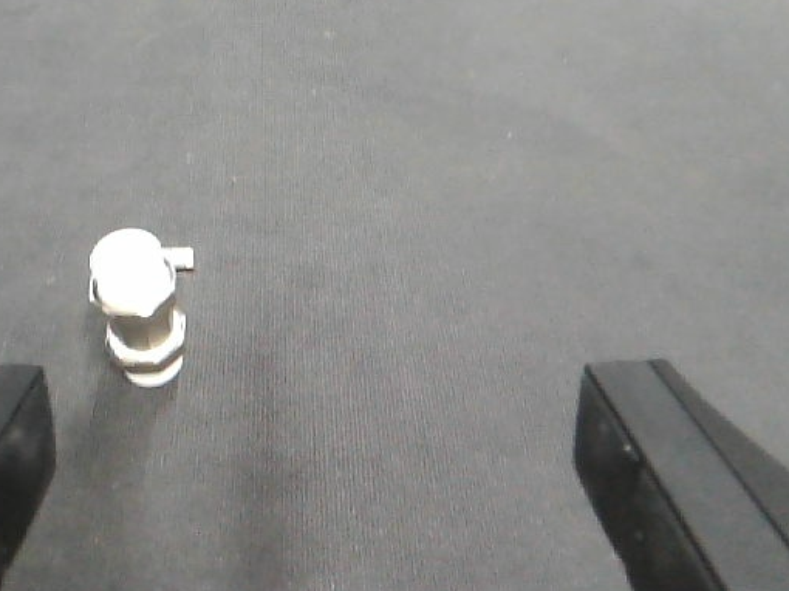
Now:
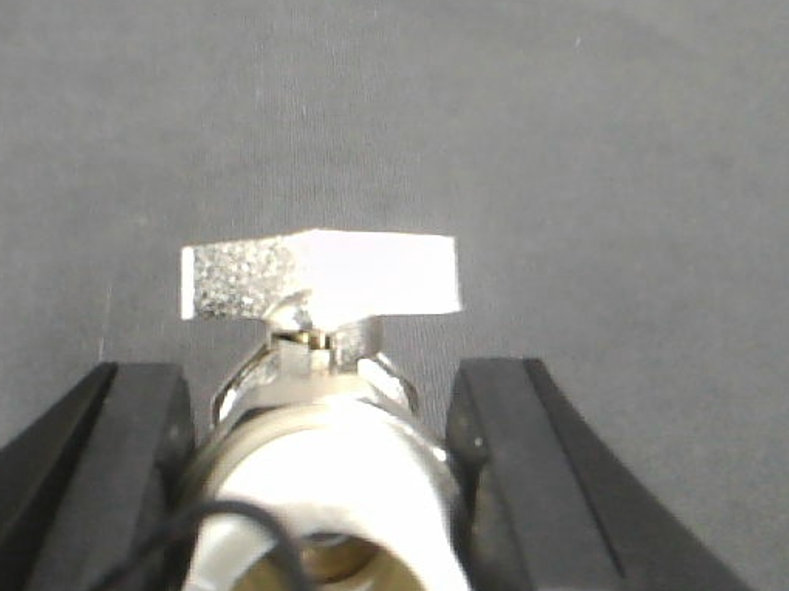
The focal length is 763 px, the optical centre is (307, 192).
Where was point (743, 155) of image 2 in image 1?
[664, 256]
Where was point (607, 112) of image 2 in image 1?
[534, 204]
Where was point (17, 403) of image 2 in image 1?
out of view
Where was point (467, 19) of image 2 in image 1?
[404, 105]
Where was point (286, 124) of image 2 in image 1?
[215, 191]
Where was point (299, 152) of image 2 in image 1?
[225, 220]
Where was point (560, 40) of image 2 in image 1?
[492, 133]
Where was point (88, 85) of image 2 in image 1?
[11, 137]
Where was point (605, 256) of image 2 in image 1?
[528, 347]
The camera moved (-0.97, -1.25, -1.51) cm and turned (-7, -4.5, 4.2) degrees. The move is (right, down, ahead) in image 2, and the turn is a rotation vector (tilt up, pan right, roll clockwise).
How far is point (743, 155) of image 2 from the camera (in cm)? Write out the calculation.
Same point in image 1: (664, 256)
Lens distortion: small
Without the rotation = (664, 256) rotated by (7, 4.5, -4.2) degrees = (740, 134)
Shift in y = 134 − 155 = -21 px
Pixels from centre = 134 − 192 = -58 px
Depth = (focal length × move down − pixels from centre × move ahead) / shift = (763 × (-1.25) − (-58) × (-1.51)) / (-21) = (-953.75 − 87.58) / (-21) = -1041.33 / (-21) = 49.6 cm
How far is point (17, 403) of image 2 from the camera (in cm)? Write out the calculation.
Same point in image 1: out of view, so can't triangulate
Estimated depth ≈ 41.5 cm
